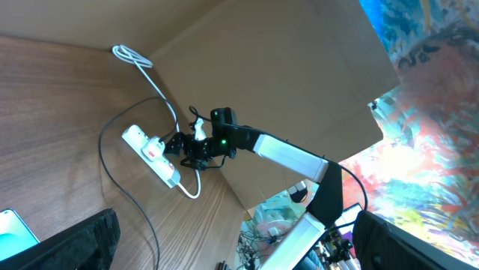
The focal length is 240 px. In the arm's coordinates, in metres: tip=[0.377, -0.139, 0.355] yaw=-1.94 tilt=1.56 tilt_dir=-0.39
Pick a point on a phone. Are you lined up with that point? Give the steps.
Phone: pixel (19, 239)
Going straight down, the gripper lands: below the picture
Offset right in the picture ≈ -0.004 m
Offset up in the picture ≈ 0.157 m
Picture right, in the arm's axes = (cos(yaw), sin(yaw)) = (cos(-1.94), sin(-1.94)) = (-0.361, -0.933)
Picture up, in the arm's axes = (-sin(yaw), cos(yaw)) = (0.933, -0.361)
Move = offset right × picture right + offset up × picture up = -0.004 × (-0.361, -0.933) + 0.157 × (0.933, -0.361) = (0.148, -0.053) m
Target = tip + move = (0.377, -0.139) + (0.148, -0.053) = (0.525, -0.192) m
Length of the move = √(0.148² + (-0.053)²) = 0.157 m
Lined up (within 0.02 m)? 0.157 ≥ 0.02, so no
